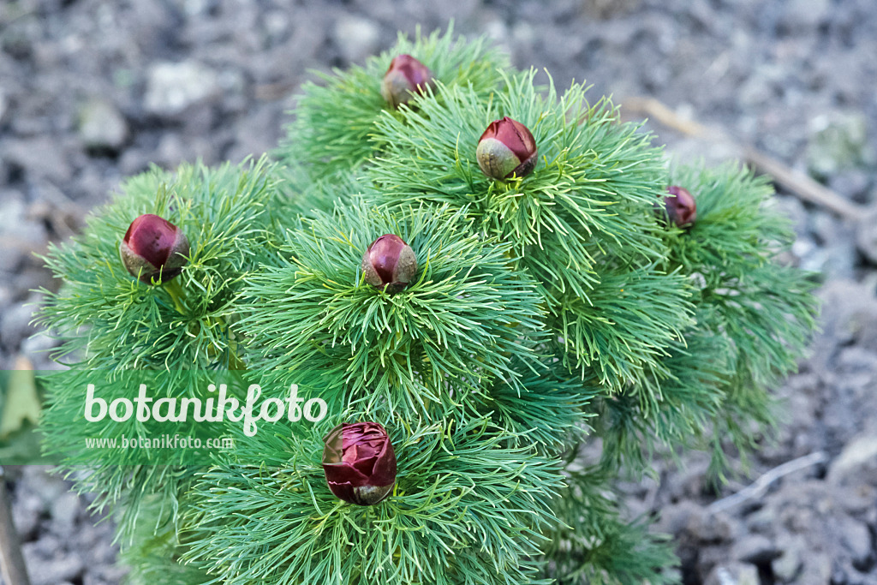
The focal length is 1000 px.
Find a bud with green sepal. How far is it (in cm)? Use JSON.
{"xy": [153, 249], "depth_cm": 30.5}
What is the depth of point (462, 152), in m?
0.313
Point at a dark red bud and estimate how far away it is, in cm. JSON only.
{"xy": [360, 463], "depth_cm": 27.4}
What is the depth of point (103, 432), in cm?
32.1
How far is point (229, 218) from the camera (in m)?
0.324
